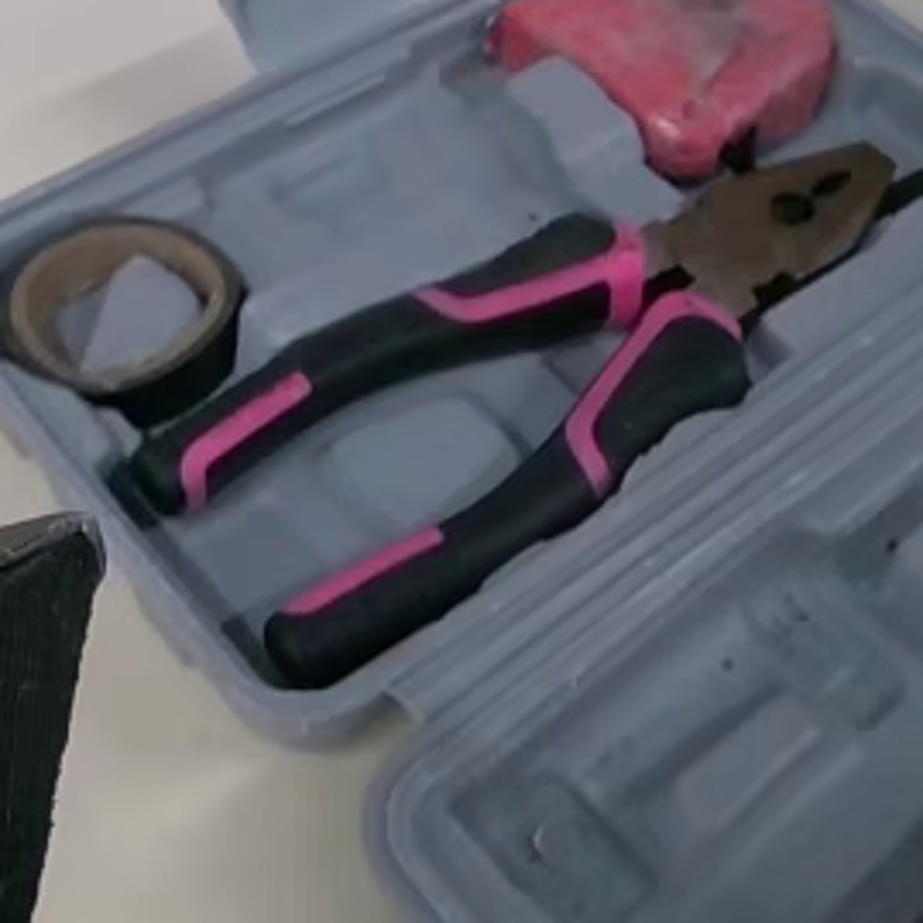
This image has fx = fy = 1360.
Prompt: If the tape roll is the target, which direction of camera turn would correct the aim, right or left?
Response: left

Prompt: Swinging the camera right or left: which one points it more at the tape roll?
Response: left

